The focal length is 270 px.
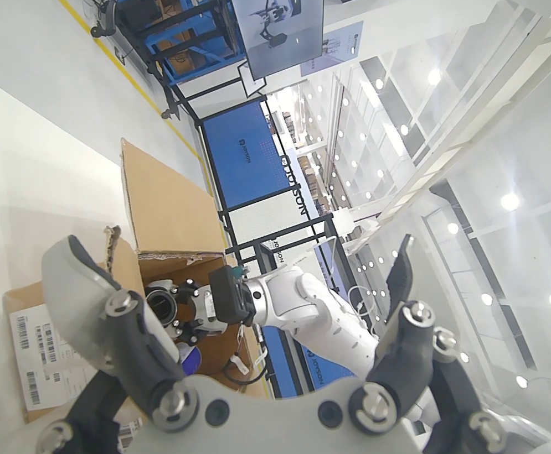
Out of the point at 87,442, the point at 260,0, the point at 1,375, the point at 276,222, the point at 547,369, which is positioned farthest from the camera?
the point at 547,369

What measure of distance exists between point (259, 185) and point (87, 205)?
126.20 inches

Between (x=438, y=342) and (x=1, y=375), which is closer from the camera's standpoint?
(x=438, y=342)

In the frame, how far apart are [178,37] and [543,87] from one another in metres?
5.82

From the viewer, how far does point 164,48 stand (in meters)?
2.69

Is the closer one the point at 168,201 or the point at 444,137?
the point at 168,201

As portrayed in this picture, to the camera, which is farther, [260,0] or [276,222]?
[276,222]

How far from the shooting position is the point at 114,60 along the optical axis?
2070 millimetres

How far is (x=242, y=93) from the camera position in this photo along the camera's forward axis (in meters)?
3.75

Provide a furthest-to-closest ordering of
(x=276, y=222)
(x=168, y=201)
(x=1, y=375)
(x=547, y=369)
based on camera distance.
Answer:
(x=547, y=369)
(x=276, y=222)
(x=168, y=201)
(x=1, y=375)

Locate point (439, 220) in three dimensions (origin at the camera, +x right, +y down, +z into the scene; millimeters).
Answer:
(3317, -134, 5282)

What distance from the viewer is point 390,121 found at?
15.532 feet

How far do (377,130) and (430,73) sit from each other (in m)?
1.19

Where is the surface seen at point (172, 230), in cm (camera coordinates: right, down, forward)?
(-13.0, 0.4, 33.4)

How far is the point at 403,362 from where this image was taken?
0.07 metres

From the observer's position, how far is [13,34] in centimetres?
112.4

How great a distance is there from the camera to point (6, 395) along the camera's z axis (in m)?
0.22

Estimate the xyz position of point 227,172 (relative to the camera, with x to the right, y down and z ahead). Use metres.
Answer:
(-0.663, -0.762, 3.693)

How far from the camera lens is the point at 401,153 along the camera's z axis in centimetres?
485.8

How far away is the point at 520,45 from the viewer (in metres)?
3.78

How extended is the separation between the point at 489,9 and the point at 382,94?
6.003ft

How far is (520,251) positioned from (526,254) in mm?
110

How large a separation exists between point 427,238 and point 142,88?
5.67m
